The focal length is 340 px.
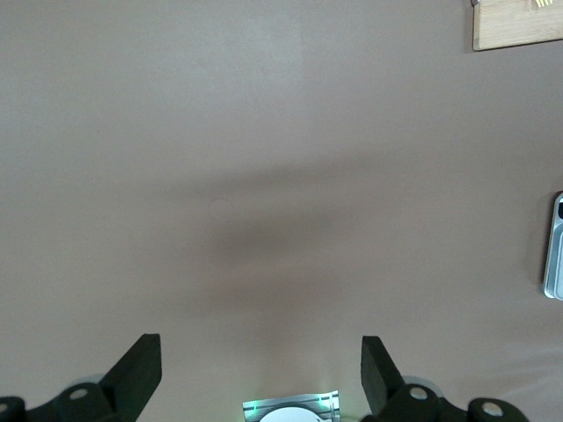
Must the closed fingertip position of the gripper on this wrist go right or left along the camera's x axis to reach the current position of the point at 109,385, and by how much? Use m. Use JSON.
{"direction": "left", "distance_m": 0.049}

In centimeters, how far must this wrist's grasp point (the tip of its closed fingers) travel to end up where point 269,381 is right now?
57.6

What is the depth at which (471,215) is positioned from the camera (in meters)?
0.582

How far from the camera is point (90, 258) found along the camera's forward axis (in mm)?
570

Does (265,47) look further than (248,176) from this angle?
No

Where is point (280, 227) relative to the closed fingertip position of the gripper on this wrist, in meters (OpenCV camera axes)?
(0.004, -0.041, 0.406)

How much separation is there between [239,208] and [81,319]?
0.356 m

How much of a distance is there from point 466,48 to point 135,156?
52.2 cm

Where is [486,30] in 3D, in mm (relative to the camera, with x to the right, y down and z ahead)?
(294, -267, 490)

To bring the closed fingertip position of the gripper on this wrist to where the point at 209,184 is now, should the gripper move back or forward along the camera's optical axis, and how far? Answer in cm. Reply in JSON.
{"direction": "forward", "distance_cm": 37.7}

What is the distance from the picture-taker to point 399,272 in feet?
2.002

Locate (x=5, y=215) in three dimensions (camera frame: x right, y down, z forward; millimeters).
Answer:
(-445, 2, 539)

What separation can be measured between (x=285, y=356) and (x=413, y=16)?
61.0 centimetres

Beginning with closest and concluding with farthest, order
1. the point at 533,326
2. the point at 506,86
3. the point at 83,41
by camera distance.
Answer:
the point at 83,41 → the point at 506,86 → the point at 533,326

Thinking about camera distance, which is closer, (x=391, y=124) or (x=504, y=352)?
(x=391, y=124)

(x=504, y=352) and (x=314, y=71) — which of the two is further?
(x=504, y=352)

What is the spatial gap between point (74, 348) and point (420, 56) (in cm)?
77.0

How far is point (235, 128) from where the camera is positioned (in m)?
0.516

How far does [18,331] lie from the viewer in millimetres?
607

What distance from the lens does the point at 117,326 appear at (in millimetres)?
615

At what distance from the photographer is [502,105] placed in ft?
1.726

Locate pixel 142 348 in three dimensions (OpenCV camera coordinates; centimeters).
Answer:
(-5.6, 5.3, 13.5)

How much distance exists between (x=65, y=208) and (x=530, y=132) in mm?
755

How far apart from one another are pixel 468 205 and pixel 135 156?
1.802 feet

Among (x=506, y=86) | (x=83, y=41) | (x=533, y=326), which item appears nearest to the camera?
(x=83, y=41)

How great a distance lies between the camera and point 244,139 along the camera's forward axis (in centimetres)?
52.2

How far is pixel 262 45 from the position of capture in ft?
1.579
